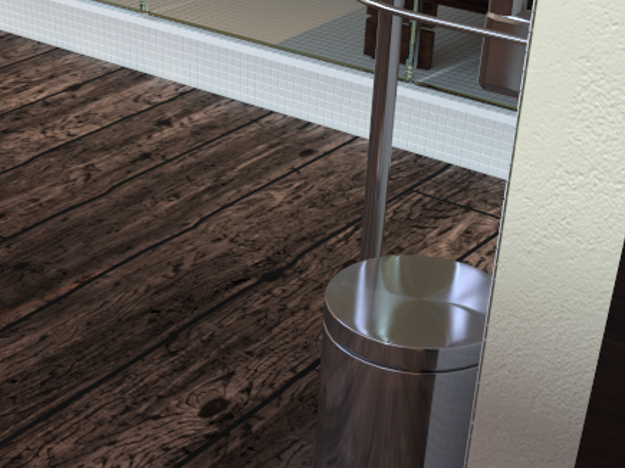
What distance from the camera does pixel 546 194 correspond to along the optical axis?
1.16 meters

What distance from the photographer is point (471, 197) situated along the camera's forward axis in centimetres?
235

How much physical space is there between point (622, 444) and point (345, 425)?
751mm

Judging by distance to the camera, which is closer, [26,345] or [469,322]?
[469,322]

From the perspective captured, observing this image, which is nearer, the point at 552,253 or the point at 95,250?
the point at 552,253

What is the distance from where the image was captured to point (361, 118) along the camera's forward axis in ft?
8.39

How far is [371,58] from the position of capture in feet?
8.25

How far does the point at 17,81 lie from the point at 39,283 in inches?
36.0

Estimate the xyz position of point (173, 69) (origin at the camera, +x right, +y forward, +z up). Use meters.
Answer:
(-0.31, 2.81, 0.36)

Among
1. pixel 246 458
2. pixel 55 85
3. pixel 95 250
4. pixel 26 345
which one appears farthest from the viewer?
pixel 55 85

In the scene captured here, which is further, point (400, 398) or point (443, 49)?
point (443, 49)

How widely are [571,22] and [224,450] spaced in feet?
2.68

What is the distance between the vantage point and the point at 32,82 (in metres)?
2.79

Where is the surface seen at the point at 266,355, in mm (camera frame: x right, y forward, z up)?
(-68, 1862, -178)

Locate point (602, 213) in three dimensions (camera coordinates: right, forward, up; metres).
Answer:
(0.25, 1.13, 0.02)

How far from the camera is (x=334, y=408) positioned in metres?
1.49

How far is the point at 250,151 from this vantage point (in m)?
2.50

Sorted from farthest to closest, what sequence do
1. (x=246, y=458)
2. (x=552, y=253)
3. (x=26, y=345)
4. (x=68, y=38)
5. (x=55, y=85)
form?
(x=68, y=38), (x=55, y=85), (x=26, y=345), (x=246, y=458), (x=552, y=253)

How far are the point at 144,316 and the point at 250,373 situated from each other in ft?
0.73

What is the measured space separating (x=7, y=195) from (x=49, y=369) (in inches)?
22.9

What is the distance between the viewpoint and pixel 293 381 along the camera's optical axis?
5.93 ft

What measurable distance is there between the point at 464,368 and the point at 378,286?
5.8 inches

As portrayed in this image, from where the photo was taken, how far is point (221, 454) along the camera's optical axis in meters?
1.65
